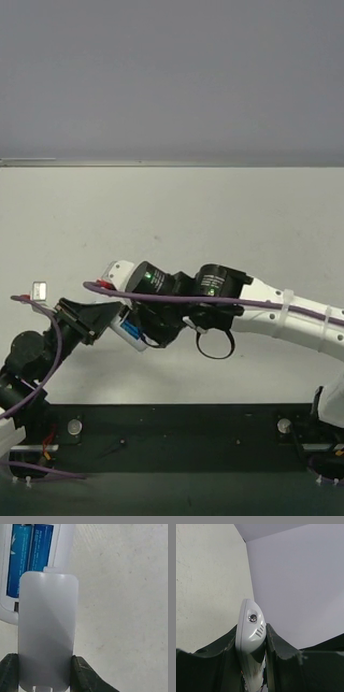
Say whether the remote control seen at (29, 557) is located less than 7 centimetres from the camera that shot this. No.
What distance separates the white cover seen at (48, 631) from the camera? A rough figure will do. 14 centimetres.
Is pixel (5, 673) nearer to the point the photo was taken from than pixel (112, 614)? Yes.
What's the depth to pixel (14, 643)? A rough figure will do. 34 centimetres.
distance from camera to pixel (113, 650)? A rough figure will do. 36 centimetres.
What distance is pixel (121, 620) from the camera at? A rough figure will do. 36 centimetres.
What's the straight distance from pixel (121, 620) over to the white cover seen at (48, 631)? A rough figure will do. 22 centimetres.
